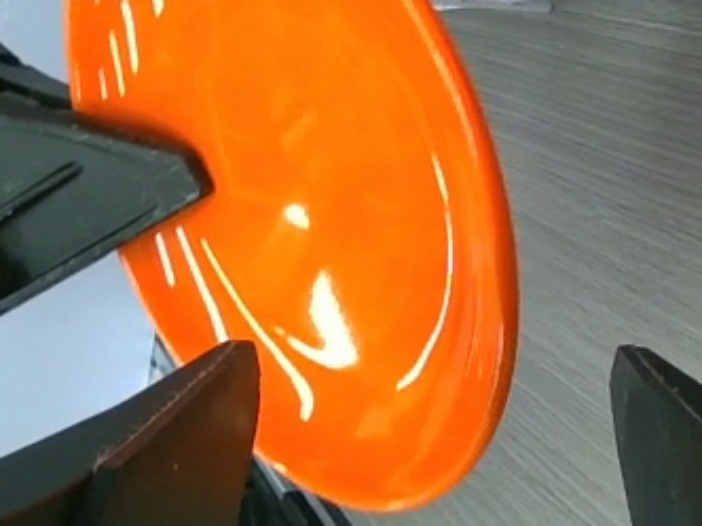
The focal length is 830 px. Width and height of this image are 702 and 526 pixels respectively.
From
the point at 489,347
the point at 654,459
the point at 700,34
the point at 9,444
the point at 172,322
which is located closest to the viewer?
the point at 654,459

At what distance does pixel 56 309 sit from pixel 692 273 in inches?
27.53

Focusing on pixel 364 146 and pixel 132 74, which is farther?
pixel 132 74

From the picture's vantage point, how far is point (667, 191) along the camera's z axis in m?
0.30

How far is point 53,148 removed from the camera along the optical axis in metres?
0.23

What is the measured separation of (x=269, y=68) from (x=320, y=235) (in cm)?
4.1

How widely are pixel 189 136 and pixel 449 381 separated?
0.10 m

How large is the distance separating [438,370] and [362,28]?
0.230 feet

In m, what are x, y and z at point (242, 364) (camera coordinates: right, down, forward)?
(-0.017, 0.017, 0.138)

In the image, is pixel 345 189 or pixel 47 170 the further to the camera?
pixel 47 170

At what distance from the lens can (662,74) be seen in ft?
1.01

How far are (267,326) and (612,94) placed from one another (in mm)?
191

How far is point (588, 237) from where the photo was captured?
0.34 m

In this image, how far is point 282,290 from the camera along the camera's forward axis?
0.21m

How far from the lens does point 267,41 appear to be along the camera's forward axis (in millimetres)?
189

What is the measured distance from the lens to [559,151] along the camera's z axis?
0.36 m

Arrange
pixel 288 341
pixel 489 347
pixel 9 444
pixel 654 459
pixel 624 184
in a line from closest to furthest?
pixel 654 459 → pixel 489 347 → pixel 288 341 → pixel 624 184 → pixel 9 444

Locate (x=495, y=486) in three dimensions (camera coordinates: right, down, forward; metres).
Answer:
(0.070, 0.108, 0.395)

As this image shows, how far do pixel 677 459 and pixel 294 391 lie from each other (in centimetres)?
12.1

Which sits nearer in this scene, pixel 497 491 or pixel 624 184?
pixel 624 184

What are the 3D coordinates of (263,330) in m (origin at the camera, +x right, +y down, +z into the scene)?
(-0.022, 0.018, 0.221)

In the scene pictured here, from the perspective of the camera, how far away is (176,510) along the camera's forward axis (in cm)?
10.7

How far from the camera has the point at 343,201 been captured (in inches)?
7.54
